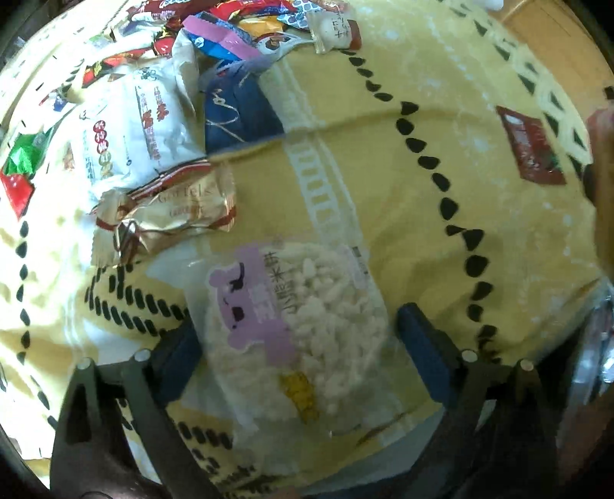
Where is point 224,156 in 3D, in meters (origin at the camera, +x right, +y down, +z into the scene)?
(-0.040, -0.045, 0.110)

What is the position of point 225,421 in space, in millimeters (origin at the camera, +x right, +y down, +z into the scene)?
(-36, 83, 83)

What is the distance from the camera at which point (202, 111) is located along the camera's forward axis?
0.379 feet

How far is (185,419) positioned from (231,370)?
0.146 feet

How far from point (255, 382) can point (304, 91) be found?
165 millimetres

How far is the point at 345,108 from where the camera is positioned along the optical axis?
0.133m

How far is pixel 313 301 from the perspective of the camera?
9.3cm

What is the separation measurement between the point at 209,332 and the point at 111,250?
66 mm

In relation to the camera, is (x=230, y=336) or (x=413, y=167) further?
(x=413, y=167)

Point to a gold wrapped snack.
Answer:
[173, 215]

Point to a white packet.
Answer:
[131,134]

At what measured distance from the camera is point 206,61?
126 mm

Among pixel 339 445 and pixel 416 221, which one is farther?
pixel 416 221

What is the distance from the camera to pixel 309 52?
14.7 centimetres

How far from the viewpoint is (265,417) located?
8.0cm

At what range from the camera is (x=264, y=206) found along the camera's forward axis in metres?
0.108

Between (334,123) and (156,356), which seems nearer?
(156,356)

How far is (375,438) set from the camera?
8.9 centimetres

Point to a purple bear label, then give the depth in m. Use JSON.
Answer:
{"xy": [261, 313], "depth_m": 0.089}

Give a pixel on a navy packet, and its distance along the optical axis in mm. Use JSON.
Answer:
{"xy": [234, 111], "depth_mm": 118}

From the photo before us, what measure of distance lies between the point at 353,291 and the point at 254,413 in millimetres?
70
